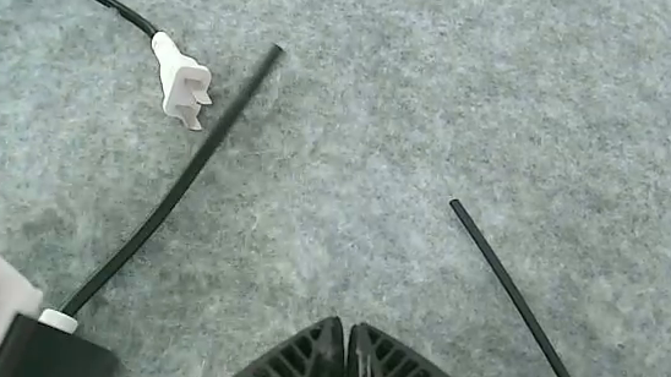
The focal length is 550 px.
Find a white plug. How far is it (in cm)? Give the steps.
Location: (184, 77)
Opposite edges: (162, 83), (210, 75)
Size in the image = sqrt((210 - 162)^2 + (83 - 75)^2) = 49 px
Actual size ≈ 1.9 cm
Distance from the camera = focal length * actual size / size in the image = 550 * 1.9 / 49 = 21.3 cm
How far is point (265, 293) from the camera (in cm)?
21.1
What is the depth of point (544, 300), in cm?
22.6
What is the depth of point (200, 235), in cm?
21.6
